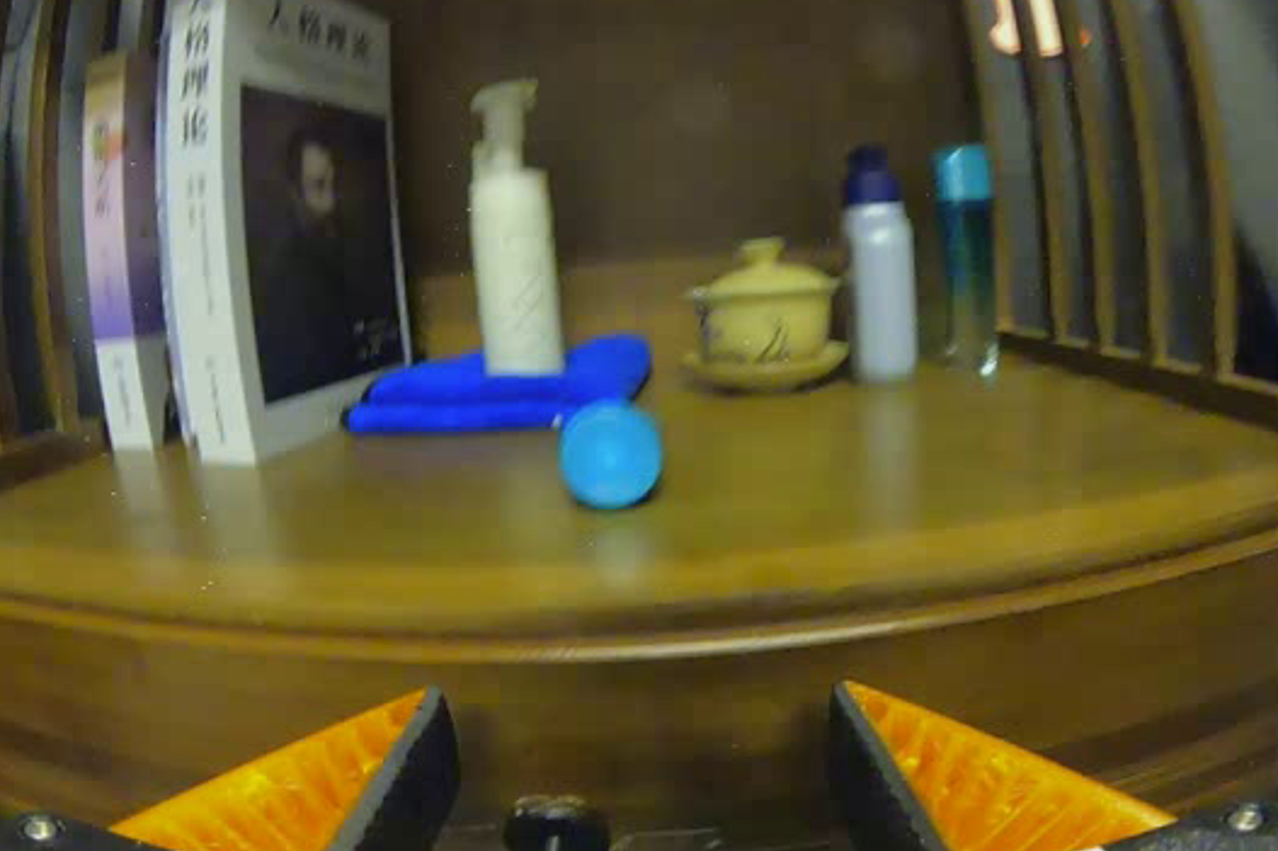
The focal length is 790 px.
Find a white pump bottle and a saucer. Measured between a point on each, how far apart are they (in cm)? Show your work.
White pump bottle: at (512, 192), depth ≈ 39.8 cm
Saucer: at (728, 374), depth ≈ 39.2 cm
Gap in the image plane ≈ 15.3 cm
Depth gap = 39.8 - 39.2 = 0.6 cm
Straight-line distance = √(gap in the image plane² + depth gap²) = √(15.3² + 0.6²) = 15.3 cm
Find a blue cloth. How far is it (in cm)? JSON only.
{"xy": [437, 398], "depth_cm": 36.9}
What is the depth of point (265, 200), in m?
0.330
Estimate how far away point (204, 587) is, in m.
0.188
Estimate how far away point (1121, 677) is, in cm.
16.2
